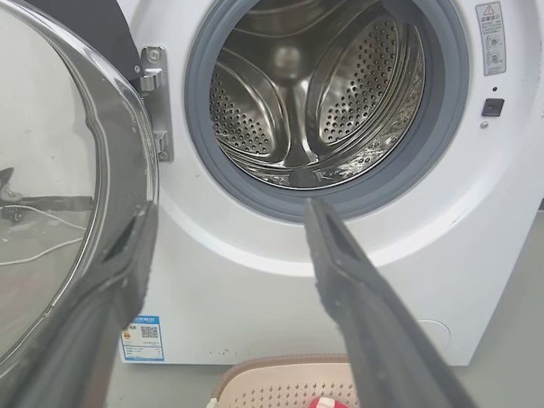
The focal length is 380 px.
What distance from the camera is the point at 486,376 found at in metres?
0.717

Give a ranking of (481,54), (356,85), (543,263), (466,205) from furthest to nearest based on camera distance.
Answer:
1. (543,263)
2. (356,85)
3. (466,205)
4. (481,54)

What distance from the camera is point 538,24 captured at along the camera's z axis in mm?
415

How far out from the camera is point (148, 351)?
62.8 cm

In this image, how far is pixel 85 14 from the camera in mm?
291

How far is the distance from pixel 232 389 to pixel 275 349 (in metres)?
0.145

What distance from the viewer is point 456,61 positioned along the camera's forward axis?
44.5 centimetres

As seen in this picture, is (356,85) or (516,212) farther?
(356,85)

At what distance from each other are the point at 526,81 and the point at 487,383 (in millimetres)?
534

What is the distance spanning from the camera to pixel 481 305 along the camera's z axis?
618 mm

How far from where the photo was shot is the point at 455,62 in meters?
0.446

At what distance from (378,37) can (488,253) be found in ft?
1.570

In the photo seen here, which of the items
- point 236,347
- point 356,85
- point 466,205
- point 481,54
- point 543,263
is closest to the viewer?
point 481,54

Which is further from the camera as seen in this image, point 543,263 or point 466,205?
point 543,263

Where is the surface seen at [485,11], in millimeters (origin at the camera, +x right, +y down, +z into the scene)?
(237, -214, 421)

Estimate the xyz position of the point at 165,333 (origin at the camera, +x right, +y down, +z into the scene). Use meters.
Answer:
(-0.177, 0.213, 0.610)

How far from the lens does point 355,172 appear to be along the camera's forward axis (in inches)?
22.09

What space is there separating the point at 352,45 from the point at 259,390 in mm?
674

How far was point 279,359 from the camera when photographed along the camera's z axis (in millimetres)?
532

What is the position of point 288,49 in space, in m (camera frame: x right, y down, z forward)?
(0.032, -0.327, 0.787)

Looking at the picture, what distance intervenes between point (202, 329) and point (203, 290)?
85mm

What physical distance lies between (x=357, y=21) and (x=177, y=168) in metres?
0.520

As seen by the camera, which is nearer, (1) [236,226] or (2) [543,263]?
(1) [236,226]
